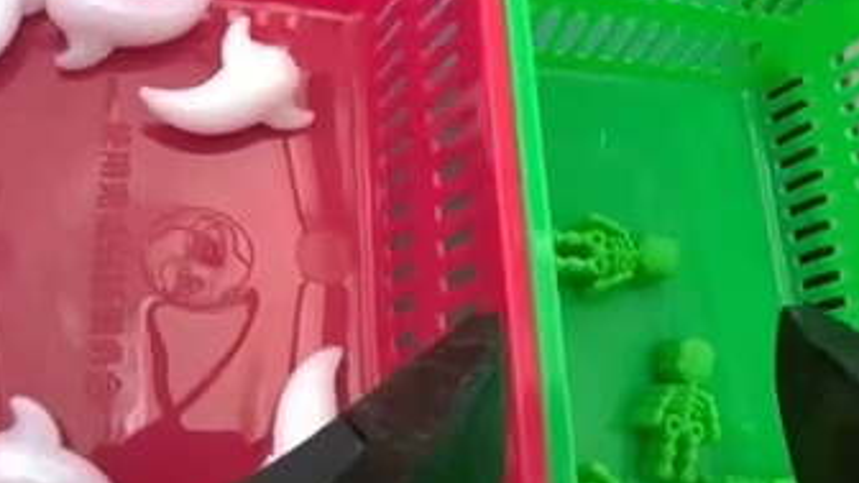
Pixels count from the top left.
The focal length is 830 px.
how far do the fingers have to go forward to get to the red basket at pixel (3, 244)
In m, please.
roughly 0.049m
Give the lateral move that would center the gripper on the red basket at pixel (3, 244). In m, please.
left by 0.114m
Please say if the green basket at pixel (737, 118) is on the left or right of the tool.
right
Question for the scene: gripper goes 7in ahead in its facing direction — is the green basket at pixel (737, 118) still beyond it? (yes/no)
no
